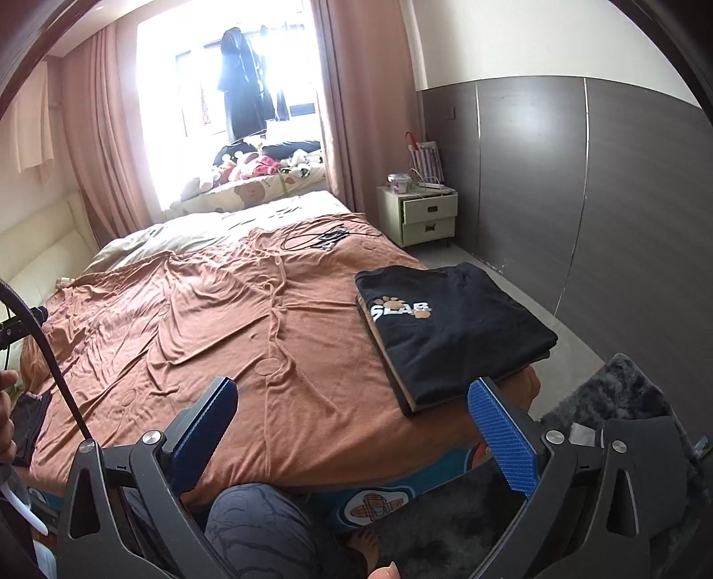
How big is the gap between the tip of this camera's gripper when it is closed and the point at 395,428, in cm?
28.1

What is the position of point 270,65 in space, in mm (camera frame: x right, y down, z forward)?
(-667, -1855, 1587)

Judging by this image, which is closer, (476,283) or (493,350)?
(493,350)

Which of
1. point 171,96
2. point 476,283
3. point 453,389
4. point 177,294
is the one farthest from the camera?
point 171,96

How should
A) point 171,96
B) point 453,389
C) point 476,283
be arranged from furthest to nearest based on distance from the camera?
point 171,96, point 476,283, point 453,389

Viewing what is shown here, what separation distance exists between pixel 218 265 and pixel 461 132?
1702 mm

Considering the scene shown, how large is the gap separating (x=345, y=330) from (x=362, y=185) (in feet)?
5.458

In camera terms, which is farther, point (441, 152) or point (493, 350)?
point (441, 152)

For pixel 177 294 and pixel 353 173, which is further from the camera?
pixel 353 173

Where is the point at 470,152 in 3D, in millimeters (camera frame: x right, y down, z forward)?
(767, -973, 1582)

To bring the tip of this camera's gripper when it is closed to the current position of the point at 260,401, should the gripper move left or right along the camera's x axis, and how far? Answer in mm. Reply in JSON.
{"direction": "left", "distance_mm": 155}

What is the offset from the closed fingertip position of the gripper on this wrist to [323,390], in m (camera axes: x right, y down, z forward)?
(-0.051, 0.107, 0.304)

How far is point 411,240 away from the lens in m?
1.912

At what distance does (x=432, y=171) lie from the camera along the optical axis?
6.200 ft

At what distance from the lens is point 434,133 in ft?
5.929

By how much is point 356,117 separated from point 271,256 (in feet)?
4.626

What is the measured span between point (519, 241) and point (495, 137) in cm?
65.1

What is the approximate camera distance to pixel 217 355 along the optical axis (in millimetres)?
516

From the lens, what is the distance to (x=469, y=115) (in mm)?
1441

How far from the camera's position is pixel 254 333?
0.564 m

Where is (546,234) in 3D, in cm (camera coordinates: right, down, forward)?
(104.6, -35.9, 125.8)

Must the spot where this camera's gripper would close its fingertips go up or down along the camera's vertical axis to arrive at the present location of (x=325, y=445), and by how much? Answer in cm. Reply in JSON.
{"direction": "down", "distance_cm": 16.4}

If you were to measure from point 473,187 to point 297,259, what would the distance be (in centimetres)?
145.9

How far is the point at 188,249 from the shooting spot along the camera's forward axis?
104.0 centimetres

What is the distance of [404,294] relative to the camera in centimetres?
52.4

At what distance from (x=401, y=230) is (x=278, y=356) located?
5.026 ft

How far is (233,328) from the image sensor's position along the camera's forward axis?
22.90 inches
